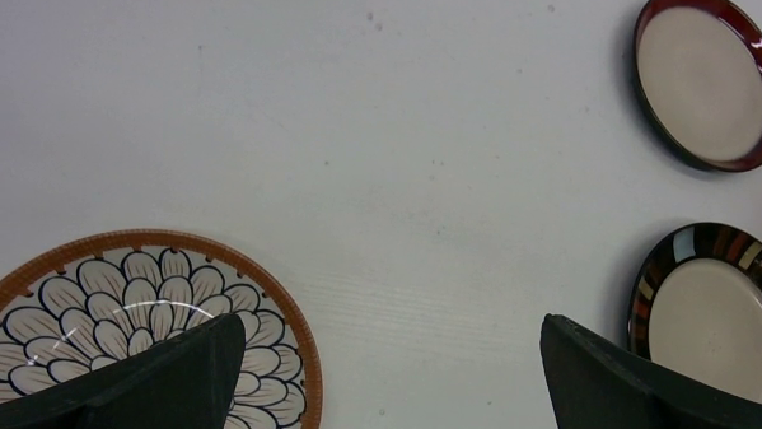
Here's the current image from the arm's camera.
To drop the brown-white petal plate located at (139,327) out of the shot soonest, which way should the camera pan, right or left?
right
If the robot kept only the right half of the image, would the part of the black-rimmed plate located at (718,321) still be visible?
yes
